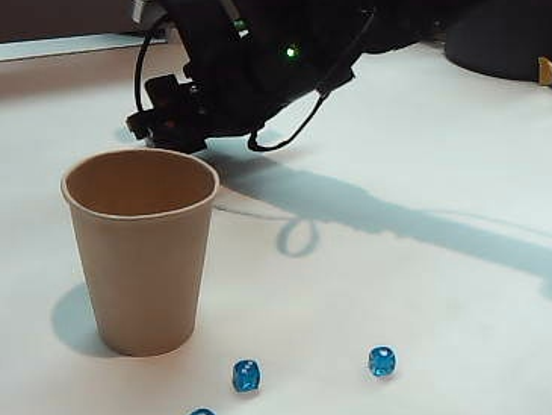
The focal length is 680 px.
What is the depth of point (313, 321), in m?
0.414
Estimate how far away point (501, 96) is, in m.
0.806
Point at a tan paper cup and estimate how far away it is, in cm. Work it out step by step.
Location: (139, 203)
Opposite edges: (112, 348), (146, 148)
Apparent span = √((146 − 112)² + (348 − 148)²) = 203 px
Actual span ≈ 10.9 cm
Distance = focal length × actual span / apparent span = 680 × 10.9 / 203 = 36.5 cm
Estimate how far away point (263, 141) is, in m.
0.625
